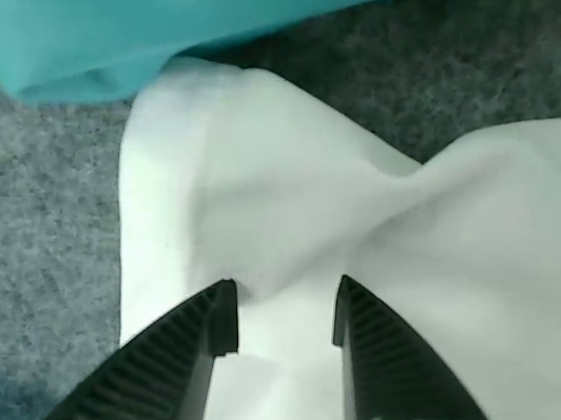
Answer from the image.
Length of the straight line joining the surface at (x=476, y=380) and the surface at (x=14, y=290)? 141 mm
Give an estimate of the distance between the surface at (x=497, y=399) and the surface at (x=406, y=236). 60 mm
How much distance separates the camera from the surface at (x=359, y=312)? 117 mm
Kindly provide the distance between the surface at (x=325, y=378) and the surface at (x=499, y=288). 57 mm
i need the depth for the surface at (x=14, y=290) 142 mm
